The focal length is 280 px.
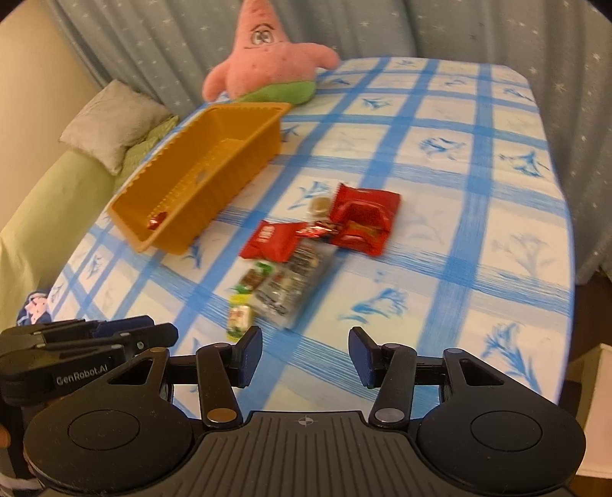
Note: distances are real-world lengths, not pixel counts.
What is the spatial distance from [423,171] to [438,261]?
0.121 m

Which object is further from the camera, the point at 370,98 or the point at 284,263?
the point at 370,98

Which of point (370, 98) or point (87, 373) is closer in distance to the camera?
point (87, 373)

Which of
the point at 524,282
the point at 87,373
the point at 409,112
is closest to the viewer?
the point at 87,373

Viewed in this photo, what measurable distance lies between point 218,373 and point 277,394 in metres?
0.151

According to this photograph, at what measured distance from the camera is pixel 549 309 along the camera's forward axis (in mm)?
166

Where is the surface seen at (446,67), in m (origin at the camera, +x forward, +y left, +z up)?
(0.433, -0.291, 0.407)

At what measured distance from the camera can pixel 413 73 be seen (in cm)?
44.3

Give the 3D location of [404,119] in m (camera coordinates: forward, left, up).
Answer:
(0.355, -0.141, 0.207)

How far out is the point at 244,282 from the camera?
267mm

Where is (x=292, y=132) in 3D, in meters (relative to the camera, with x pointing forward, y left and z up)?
(0.418, 0.021, 0.209)

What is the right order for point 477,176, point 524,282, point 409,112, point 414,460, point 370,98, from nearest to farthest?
point 414,460 → point 524,282 → point 477,176 → point 409,112 → point 370,98

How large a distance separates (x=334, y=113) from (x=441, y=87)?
0.663 feet

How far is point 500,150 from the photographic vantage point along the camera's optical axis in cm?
26.7

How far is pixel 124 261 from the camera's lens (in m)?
0.389

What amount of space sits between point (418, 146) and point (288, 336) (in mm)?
269

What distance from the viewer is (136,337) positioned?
0.172m

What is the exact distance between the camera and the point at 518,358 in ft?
0.522

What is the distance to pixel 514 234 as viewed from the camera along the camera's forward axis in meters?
0.212

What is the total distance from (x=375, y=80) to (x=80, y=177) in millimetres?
1291

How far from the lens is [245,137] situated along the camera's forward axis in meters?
0.442

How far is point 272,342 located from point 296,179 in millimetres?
208

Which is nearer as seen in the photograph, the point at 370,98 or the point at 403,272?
the point at 403,272
